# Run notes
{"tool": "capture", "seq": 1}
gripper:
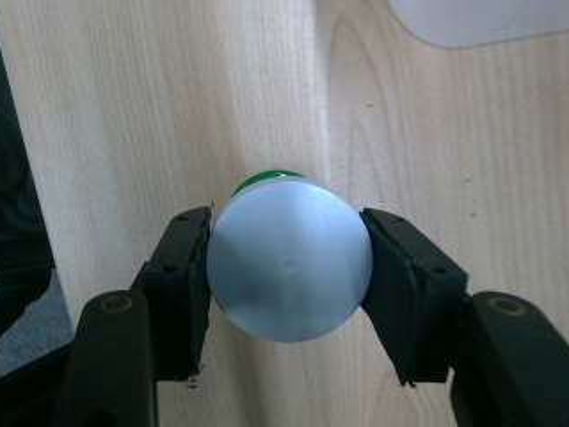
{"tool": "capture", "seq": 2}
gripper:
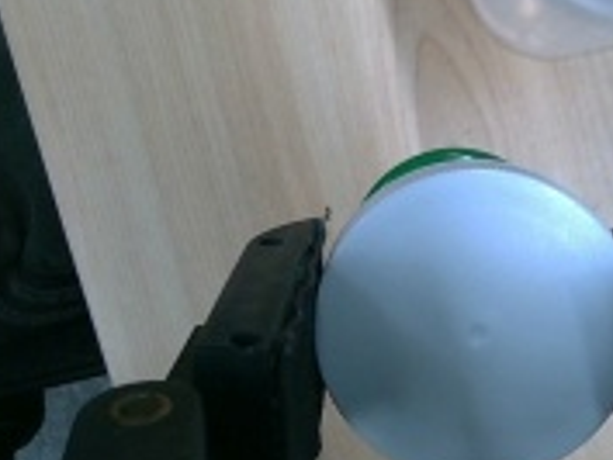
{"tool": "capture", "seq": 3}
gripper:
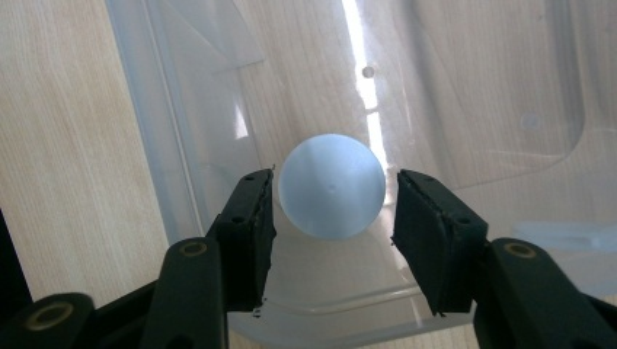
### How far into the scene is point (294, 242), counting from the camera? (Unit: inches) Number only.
7.1

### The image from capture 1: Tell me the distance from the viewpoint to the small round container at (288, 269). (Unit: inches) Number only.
3.5

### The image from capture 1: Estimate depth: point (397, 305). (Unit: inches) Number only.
3.2

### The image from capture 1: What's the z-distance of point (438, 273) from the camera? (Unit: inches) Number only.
3.0

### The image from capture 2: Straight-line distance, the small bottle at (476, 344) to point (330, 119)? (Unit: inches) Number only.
6.8

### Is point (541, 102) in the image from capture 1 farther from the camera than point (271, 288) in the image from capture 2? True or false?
true

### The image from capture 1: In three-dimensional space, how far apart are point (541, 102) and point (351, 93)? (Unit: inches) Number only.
3.0

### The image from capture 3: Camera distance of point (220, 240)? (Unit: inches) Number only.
2.9

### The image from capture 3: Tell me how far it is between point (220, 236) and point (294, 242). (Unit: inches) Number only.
4.3

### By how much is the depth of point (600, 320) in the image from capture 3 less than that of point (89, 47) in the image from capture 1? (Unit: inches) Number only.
3.7

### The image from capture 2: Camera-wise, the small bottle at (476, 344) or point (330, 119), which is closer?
small bottle at (476, 344)

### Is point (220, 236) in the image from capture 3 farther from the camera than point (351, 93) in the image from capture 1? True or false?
false

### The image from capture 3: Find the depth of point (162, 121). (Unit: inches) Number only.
6.8

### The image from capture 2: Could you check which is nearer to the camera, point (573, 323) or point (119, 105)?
point (573, 323)

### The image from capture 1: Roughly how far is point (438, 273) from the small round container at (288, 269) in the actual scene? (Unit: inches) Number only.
1.2

